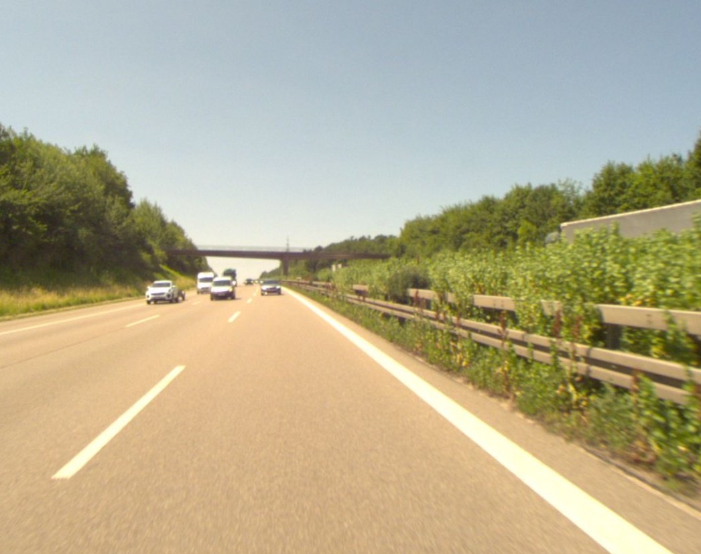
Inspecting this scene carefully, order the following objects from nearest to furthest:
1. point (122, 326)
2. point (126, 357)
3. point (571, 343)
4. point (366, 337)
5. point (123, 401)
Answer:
point (571, 343), point (123, 401), point (126, 357), point (366, 337), point (122, 326)

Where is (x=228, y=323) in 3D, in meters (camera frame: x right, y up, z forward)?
(-4.61, -1.74, 21.97)

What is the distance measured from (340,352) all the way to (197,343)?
14.9ft

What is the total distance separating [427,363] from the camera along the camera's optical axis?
36.2ft

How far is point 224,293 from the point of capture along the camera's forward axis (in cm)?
4515

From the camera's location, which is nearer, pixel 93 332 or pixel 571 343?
pixel 571 343

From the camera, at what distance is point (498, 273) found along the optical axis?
10.7 m

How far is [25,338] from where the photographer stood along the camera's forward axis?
59.6ft

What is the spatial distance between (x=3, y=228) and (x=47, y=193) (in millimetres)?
10860

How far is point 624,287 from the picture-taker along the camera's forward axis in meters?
6.86

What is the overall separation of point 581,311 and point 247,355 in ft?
25.3

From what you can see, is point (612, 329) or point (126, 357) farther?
point (126, 357)

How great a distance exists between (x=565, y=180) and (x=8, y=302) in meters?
52.8

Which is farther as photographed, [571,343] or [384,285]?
[384,285]

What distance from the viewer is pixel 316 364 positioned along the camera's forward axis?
1141 cm

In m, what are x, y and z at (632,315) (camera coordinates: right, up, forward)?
(2.86, -0.41, 6.79)

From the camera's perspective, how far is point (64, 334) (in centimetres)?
1955

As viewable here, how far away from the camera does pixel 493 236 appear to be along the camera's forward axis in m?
79.6

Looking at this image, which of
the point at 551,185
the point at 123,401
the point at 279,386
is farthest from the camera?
the point at 551,185

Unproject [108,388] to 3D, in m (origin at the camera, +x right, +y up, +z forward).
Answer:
(-3.89, -1.78, 9.23)

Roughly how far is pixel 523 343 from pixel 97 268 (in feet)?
212

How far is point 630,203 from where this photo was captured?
169ft

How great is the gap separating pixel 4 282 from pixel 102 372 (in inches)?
1356
